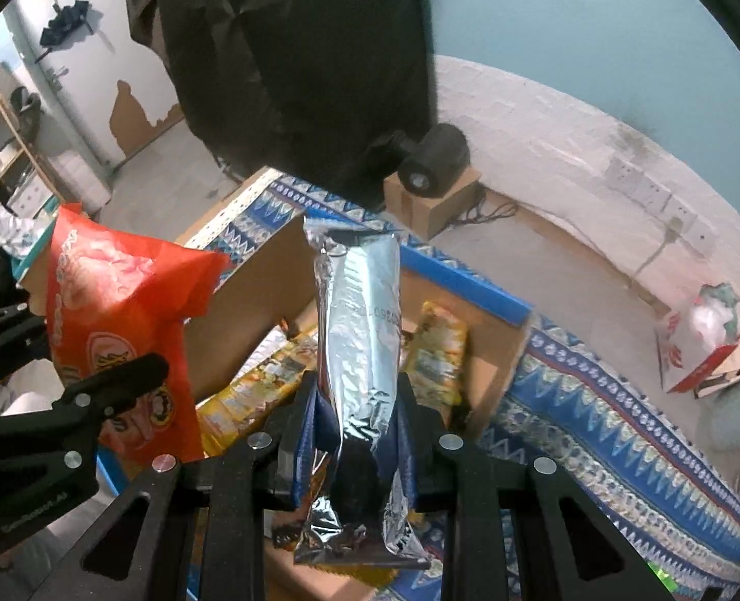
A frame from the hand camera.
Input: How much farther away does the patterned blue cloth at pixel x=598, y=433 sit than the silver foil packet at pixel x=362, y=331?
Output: Around 4.5 in, I think.
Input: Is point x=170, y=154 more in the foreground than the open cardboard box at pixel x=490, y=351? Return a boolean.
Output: false
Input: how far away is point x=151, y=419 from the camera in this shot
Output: The depth is 4.6 in.
